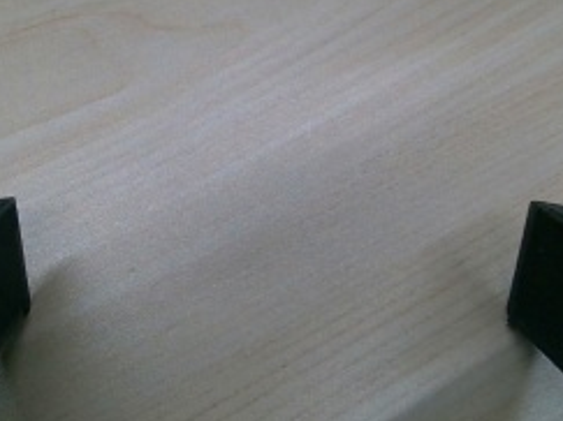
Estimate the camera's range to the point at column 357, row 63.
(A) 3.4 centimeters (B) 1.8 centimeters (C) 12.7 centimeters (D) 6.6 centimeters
C
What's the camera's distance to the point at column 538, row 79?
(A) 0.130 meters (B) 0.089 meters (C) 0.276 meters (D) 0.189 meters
A
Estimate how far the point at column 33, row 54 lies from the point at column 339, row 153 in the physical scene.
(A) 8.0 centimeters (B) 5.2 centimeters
A
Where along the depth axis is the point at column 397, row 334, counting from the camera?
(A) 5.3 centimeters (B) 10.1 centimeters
B
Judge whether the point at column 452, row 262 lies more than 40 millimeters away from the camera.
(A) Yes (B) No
A
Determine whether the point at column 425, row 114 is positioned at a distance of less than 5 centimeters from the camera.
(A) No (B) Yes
A
